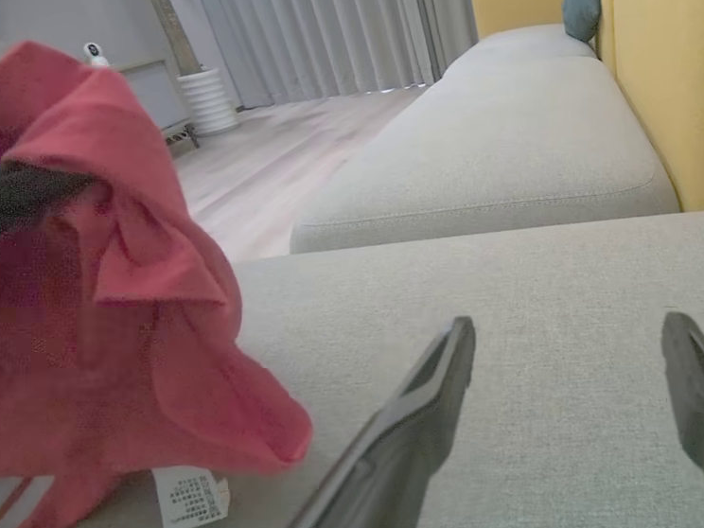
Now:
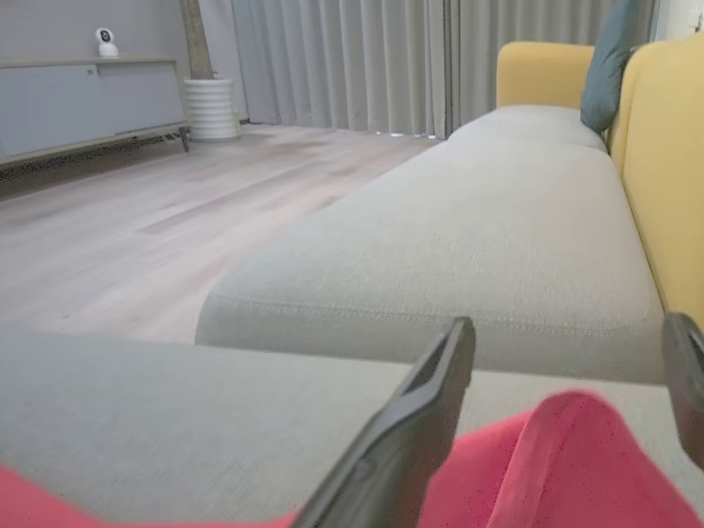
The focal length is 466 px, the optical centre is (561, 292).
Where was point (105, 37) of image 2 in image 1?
[94, 51]
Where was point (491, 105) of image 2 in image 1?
[474, 38]
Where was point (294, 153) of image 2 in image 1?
[297, 128]
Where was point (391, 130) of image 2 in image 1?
[380, 87]
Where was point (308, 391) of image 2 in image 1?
[409, 250]
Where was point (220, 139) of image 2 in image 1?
[223, 130]
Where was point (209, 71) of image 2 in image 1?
[196, 64]
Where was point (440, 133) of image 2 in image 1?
[429, 79]
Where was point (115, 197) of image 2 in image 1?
hidden
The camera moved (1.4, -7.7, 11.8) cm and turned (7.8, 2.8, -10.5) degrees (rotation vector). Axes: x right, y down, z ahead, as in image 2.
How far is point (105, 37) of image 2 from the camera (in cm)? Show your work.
Same point in image 1: (94, 51)
Lens distortion: too large to triangulate
Depth by eye: about 232.3 cm
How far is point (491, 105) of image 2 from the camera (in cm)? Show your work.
Same point in image 1: (474, 38)
Lens distortion: small
Without the rotation = (474, 38) rotated by (-7.8, -2.8, 10.5) degrees = (496, 101)
Parallax in x = 496 - 491 = 5 px, too small to triangulate
Depth by eye: about 352.3 cm
